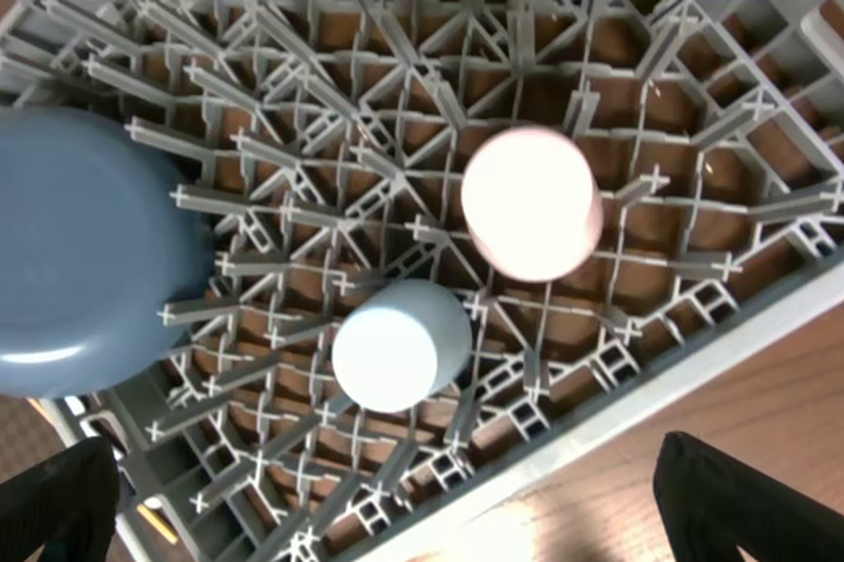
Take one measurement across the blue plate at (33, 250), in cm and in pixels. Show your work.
True size: about 18.4 cm
Opposite edges: (45, 107), (45, 396)
Size in the image = 396 - 107 = 289 px
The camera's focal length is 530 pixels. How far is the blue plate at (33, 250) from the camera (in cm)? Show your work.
Depth = focal length * true size / size in the image = 530 * 18.4 / 289 = 33.7 cm
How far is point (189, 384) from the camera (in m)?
0.41
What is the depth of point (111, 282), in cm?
32.0
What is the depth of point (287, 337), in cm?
32.7
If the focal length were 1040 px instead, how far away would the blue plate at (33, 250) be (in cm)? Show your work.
Depth = focal length * true size / size in the image = 1040 * 18.4 / 289 = 66.2 cm
